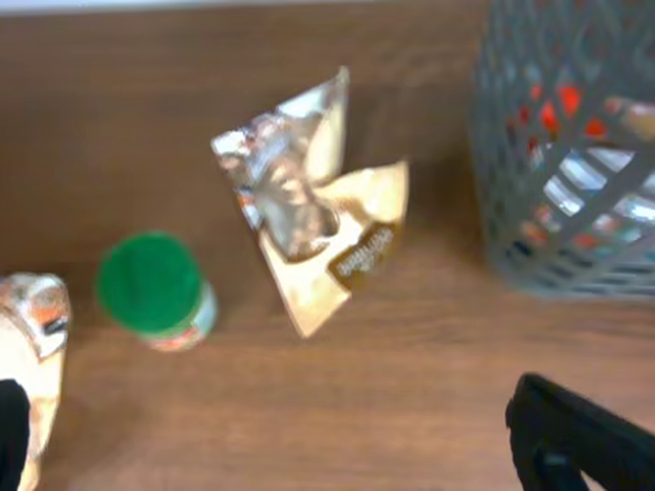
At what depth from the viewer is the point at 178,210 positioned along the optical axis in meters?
0.403

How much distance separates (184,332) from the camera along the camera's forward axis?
1.001ft

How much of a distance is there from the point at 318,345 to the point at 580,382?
0.640 ft

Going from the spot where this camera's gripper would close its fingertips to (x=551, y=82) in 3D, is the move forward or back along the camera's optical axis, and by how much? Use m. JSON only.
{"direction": "forward", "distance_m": 0.145}

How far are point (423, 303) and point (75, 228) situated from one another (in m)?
0.319

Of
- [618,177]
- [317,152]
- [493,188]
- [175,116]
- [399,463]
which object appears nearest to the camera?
[618,177]

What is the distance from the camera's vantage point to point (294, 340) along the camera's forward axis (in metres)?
0.352

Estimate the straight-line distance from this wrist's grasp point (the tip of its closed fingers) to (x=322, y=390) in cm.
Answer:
25.1

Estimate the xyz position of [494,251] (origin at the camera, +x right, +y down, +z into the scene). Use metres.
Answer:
(0.129, 0.005, 0.357)

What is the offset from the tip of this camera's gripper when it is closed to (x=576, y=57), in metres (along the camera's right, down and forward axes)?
(0.126, -0.122, 0.123)

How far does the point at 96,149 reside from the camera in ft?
1.427

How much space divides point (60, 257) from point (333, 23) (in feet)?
1.287

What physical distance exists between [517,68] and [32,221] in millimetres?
423

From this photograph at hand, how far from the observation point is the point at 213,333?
13.86 inches

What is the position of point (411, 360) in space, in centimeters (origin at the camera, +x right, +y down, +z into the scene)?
(6.3, 8.8, 34.6)

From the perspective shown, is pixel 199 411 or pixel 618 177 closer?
pixel 618 177

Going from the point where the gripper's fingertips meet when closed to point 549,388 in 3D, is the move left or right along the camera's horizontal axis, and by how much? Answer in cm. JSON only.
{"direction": "right", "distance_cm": 5.3}

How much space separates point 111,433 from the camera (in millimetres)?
316

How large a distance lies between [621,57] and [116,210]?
0.385 meters

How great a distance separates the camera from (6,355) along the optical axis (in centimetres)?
30.5

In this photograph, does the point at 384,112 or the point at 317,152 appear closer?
the point at 317,152

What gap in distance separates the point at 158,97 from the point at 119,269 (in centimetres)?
25.8

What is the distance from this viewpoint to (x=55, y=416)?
0.085 m

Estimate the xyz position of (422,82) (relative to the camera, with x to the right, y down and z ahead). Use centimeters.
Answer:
(9.9, -17.2, 47.8)

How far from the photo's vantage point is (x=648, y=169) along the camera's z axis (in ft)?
0.621

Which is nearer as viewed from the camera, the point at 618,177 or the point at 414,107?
the point at 618,177

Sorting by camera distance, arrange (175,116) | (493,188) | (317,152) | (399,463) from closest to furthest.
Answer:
1. (399,463)
2. (493,188)
3. (317,152)
4. (175,116)
